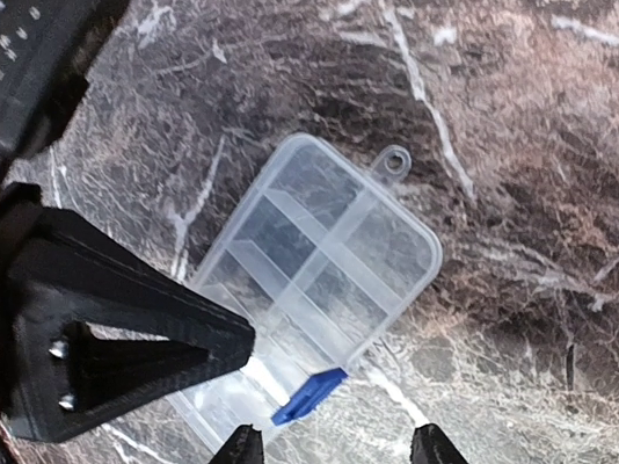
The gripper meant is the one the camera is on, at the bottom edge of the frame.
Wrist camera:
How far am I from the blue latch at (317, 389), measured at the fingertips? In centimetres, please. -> 2.5 cm
